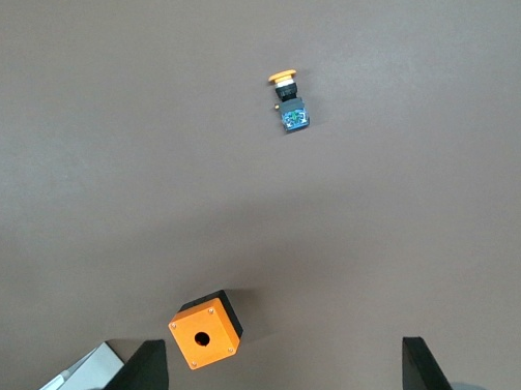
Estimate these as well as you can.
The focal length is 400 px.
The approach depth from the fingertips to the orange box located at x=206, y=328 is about 37.5 centimetres.
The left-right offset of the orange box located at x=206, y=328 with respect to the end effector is 13.0 centimetres to the left.
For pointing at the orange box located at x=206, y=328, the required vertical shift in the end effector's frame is down.
